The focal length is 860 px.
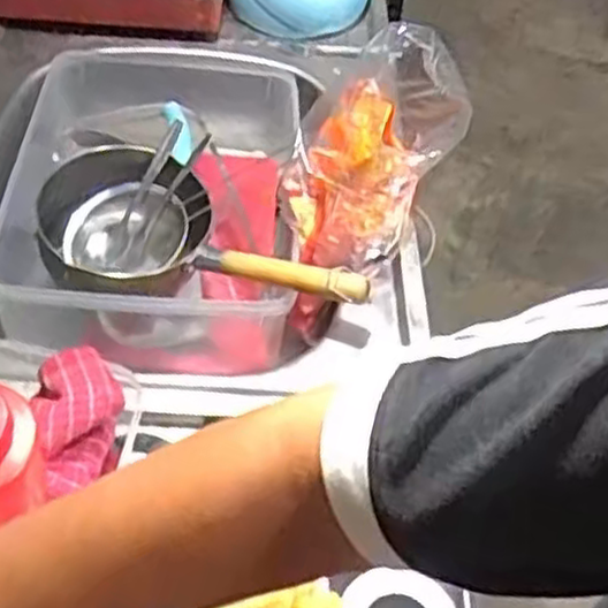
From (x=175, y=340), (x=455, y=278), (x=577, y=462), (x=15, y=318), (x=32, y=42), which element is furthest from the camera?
(x=455, y=278)

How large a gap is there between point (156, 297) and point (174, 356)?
9.7 cm

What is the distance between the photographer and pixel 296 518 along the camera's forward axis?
329 mm

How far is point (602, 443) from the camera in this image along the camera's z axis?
0.264m

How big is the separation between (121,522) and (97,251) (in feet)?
1.558

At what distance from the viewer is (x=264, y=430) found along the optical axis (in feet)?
1.084

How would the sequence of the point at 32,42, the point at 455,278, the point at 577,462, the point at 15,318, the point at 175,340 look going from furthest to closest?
the point at 455,278, the point at 32,42, the point at 175,340, the point at 15,318, the point at 577,462

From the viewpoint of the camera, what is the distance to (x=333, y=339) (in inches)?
29.79

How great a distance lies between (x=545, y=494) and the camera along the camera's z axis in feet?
0.898

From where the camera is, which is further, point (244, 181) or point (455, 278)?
point (455, 278)

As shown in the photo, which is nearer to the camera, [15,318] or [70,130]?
[15,318]

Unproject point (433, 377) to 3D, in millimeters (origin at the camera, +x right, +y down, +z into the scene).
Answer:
(45, 25, 305)

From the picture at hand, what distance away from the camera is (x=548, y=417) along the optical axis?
0.270 metres

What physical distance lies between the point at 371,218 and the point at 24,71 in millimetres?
428

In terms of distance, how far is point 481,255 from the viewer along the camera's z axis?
6.378ft

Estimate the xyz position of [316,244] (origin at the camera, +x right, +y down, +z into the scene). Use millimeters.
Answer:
(11, -56, 795)

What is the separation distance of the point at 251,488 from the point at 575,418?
0.398 ft

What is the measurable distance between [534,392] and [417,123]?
591 mm

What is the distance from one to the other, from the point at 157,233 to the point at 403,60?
288mm

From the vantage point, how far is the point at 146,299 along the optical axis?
28.93 inches

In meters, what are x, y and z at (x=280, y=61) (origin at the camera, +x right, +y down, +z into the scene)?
(-0.028, -0.287, 0.992)

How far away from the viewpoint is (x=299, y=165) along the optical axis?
2.584 ft
